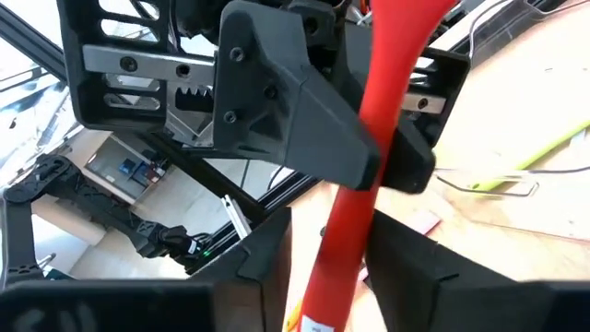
The 3D distance between the point at (517,75) and the point at (480,157) comes to 14.5cm.
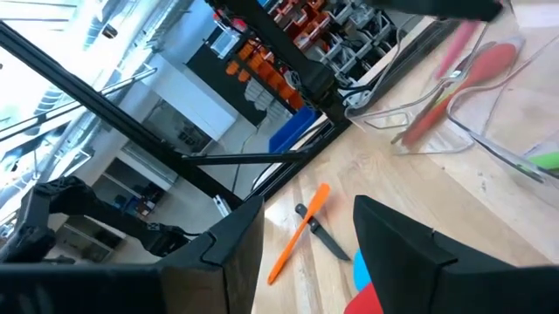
The 3D distance between the point at (341,261) and the point at (388,96) comes to 38.7cm.
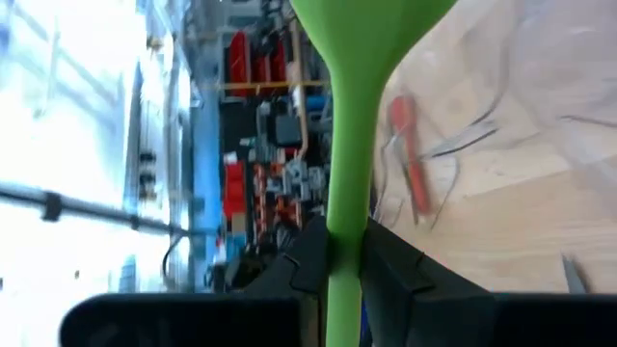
The 3D distance between the point at (27,235) and the point at (582,255) comes to 356.2cm.
